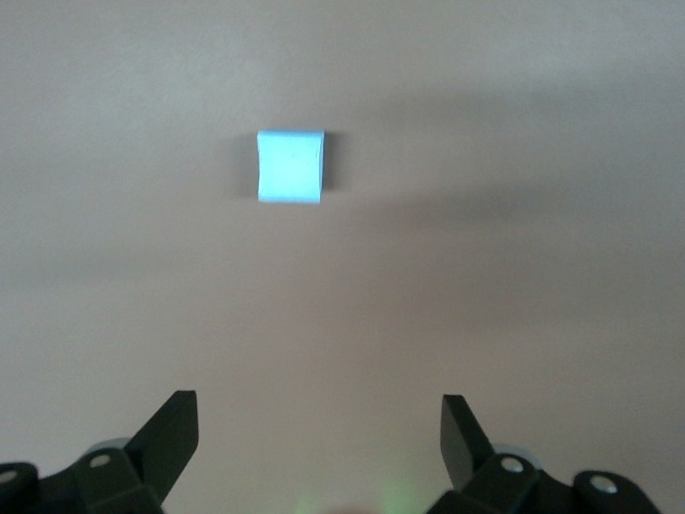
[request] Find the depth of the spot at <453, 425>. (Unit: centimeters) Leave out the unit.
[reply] 13
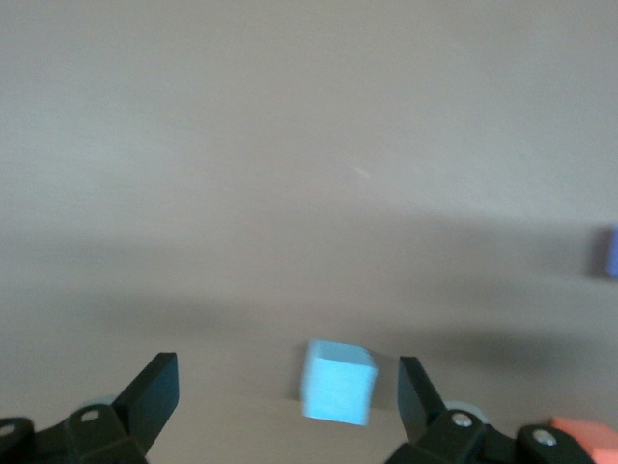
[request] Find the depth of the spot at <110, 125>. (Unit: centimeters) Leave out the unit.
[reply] 40
